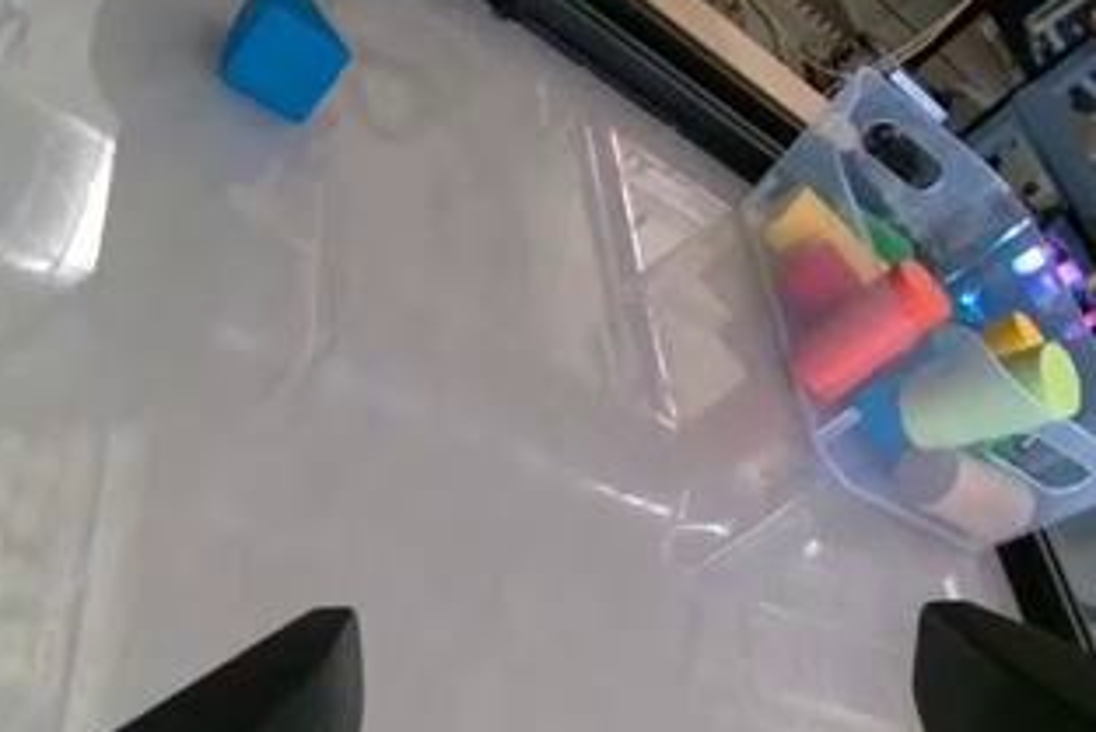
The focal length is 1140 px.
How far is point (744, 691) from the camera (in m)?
0.346
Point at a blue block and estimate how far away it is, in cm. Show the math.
Pixel: (281, 43)
Edges: (239, 11), (338, 77)
Size in pixels = sqrt((338 - 239)^2 + (77 - 11)^2) = 119 px
Real size: about 3.3 cm
Distance = focal length * real size / size in pixels = 1140 * 3.3 / 119 = 31.6 cm
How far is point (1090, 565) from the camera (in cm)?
311.7
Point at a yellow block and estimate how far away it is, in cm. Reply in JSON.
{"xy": [803, 225], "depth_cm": 51.0}
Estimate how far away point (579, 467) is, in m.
0.352
